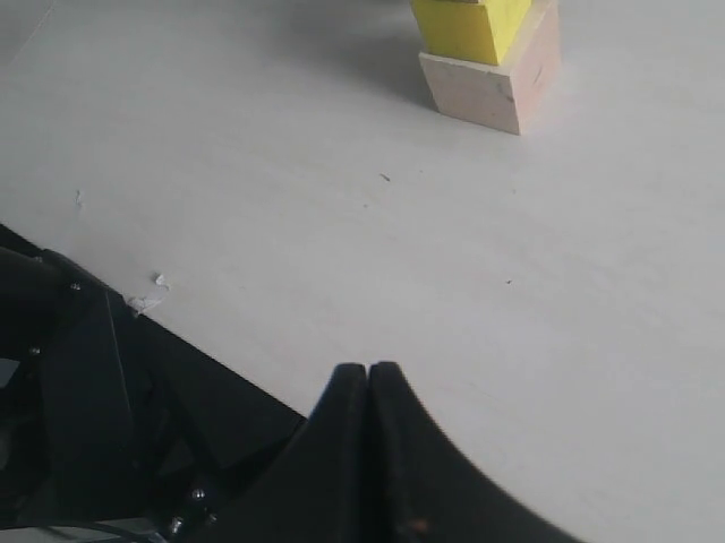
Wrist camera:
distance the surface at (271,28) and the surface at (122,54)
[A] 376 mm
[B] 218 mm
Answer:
[B] 218 mm
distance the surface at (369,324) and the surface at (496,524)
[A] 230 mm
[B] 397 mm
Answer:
[B] 397 mm
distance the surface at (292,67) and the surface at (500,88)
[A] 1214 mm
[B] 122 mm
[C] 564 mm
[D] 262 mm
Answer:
[D] 262 mm
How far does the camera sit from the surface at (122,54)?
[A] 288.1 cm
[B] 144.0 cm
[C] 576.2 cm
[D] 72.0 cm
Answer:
[D] 72.0 cm
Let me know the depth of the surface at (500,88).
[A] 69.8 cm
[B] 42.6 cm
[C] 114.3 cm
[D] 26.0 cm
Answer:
[B] 42.6 cm
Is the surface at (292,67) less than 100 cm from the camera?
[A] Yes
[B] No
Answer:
[A] Yes
